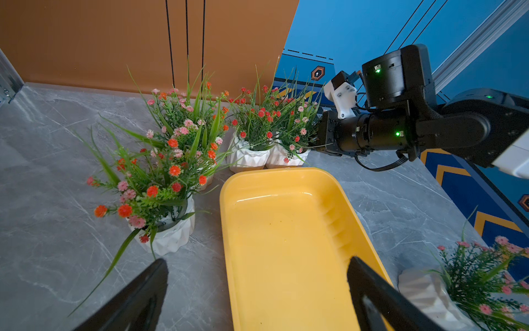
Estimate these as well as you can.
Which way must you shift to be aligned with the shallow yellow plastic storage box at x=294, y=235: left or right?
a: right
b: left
a
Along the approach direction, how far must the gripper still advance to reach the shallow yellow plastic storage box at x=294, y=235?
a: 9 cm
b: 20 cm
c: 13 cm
b
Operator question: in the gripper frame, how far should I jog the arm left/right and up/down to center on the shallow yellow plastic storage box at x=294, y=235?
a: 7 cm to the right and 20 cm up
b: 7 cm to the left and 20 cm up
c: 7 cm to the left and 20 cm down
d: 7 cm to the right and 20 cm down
d
